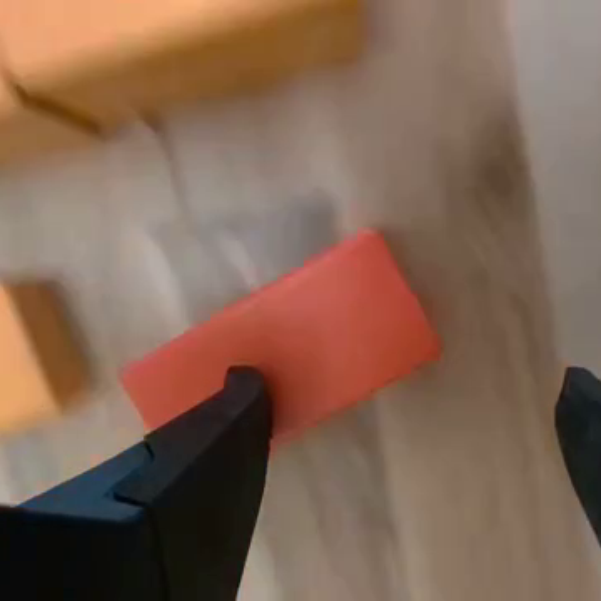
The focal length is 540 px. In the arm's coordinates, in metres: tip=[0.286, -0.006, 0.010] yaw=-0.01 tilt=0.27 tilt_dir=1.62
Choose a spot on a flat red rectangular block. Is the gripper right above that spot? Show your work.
Flat red rectangular block: pixel (299, 341)
Where the gripper would land: (411, 399)
Gap right in the picture ≈ -0.021 m
Gap up in the picture ≈ 0.014 m
Picture right, in the arm's axes = (cos(yaw), sin(yaw)) = (cos(-0.01), sin(-0.01)) = (1.000, -0.010)
Picture up, in the arm's axes = (-sin(yaw), cos(yaw)) = (0.010, 1.000)
Move = gap right × picture right + gap up × picture up = -0.021 × (1.000, -0.010) + 0.014 × (0.010, 1.000) = (-0.021, 0.014) m
Target = tip + move = (0.286, -0.006) + (-0.021, 0.014) = (0.265, 0.008) m
Length of the move = √((-0.021)² + 0.014²) = 0.025 m
Lined up (within 0.02 m)? 0.025 ≥ 0.02, so no
